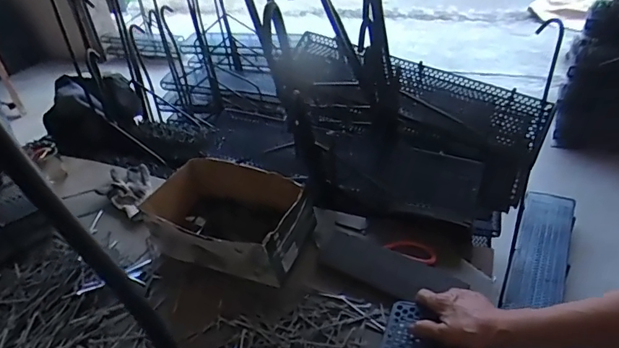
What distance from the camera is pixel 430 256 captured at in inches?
31.73

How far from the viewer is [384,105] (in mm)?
994

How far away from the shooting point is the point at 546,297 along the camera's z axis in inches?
49.62

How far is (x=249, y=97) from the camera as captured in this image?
2071mm

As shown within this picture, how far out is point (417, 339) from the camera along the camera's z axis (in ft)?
1.913

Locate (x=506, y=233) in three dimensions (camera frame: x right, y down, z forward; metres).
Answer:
(0.533, 0.161, 1.246)

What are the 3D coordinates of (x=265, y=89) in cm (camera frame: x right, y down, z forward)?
(-19.5, -37.3, 203.4)

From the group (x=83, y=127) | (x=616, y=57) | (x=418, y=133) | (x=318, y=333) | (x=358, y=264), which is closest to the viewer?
(x=318, y=333)

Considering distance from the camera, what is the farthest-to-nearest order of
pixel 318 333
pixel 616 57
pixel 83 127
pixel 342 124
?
pixel 616 57
pixel 83 127
pixel 342 124
pixel 318 333

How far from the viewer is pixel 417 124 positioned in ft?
3.367

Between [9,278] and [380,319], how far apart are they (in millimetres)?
685

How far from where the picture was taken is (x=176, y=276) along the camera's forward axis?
861mm

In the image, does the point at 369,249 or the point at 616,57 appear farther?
the point at 616,57

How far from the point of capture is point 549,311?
19.97 inches

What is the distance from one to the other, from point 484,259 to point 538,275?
61.2 cm

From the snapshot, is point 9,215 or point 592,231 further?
point 592,231

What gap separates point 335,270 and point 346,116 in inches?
18.40

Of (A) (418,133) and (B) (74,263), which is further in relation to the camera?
(A) (418,133)

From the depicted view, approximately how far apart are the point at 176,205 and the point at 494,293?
89.4 centimetres

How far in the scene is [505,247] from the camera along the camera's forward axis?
125.6 cm

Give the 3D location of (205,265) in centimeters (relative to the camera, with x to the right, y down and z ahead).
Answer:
(-19.4, 17.0, 85.7)

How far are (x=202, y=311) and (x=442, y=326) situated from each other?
410 mm

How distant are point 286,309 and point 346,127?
568mm
